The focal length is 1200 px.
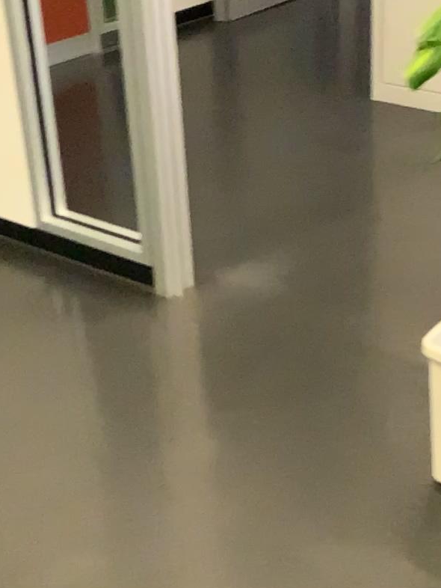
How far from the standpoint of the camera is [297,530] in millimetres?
2243

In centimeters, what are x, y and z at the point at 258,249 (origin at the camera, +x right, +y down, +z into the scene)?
(11, -13, 339)

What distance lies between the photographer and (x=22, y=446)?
8.38 ft

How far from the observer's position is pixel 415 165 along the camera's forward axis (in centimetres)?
392

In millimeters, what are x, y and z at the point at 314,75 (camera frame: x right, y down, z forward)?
(387, -898, 4936)

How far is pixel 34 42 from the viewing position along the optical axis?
3298mm

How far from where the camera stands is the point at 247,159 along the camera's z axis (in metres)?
4.06

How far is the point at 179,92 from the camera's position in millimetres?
4501

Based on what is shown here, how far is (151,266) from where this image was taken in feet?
10.3

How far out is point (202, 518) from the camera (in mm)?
2296

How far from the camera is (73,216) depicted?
3394 mm
